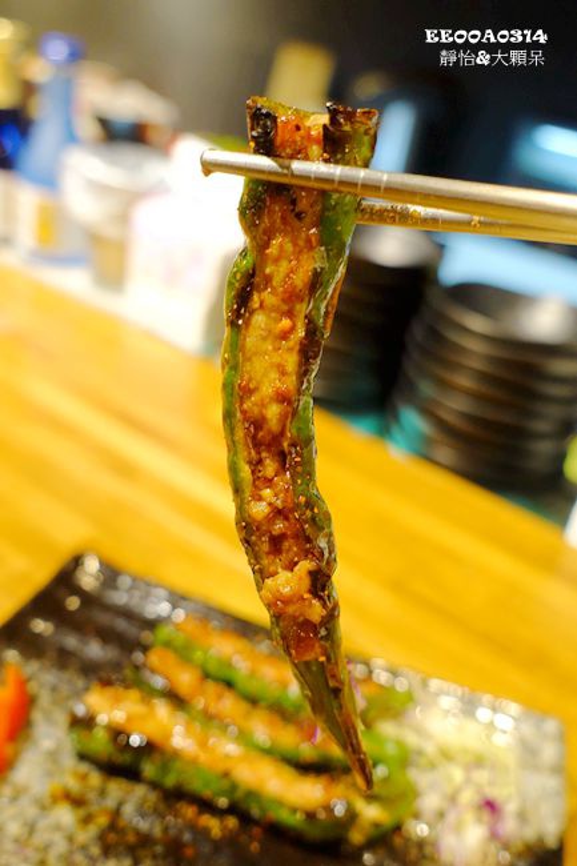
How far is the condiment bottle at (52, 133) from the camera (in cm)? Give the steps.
Edges: (49, 33), (48, 260)
Physical size ≈ 25.7 cm
Size in pixels = √((49 - 48)² + (260 - 33)²) = 227 px
Focal length ≈ 770 px
Depth = focal length × physical size / size in pixels = 770 × 25.7 / 227 = 87.2 cm
